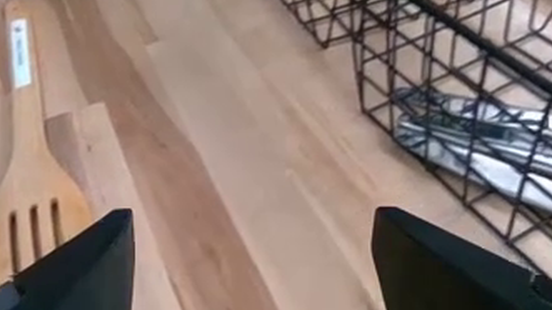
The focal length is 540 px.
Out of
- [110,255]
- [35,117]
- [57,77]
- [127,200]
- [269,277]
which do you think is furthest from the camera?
[57,77]

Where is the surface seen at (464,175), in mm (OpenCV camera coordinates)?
(106, 11, 322)

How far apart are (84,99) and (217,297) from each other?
0.180 m

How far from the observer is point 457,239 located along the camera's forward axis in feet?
0.308

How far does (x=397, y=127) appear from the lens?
13.59 inches

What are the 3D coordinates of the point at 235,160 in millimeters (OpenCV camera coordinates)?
(-25, 3, 330)

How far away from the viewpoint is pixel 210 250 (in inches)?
11.37

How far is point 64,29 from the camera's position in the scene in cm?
42.4

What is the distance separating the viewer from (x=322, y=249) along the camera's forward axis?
0.290 meters

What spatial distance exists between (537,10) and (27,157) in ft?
1.263

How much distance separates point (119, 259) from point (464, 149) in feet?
0.903

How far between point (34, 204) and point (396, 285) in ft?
0.838

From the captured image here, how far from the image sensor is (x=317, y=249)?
290 mm

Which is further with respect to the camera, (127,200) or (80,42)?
(80,42)

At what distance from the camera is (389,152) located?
0.336 m

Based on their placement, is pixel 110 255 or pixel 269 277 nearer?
pixel 110 255

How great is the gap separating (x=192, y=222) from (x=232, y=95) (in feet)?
0.347

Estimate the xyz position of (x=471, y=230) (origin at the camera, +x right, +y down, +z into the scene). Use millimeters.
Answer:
(101, 40, 299)

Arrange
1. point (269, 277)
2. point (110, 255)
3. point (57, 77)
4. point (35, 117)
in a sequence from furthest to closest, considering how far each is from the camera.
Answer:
1. point (57, 77)
2. point (35, 117)
3. point (269, 277)
4. point (110, 255)

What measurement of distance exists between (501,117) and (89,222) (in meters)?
0.255

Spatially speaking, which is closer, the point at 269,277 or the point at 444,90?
the point at 269,277

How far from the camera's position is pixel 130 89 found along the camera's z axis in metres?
0.374

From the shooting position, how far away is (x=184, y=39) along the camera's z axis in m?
0.412
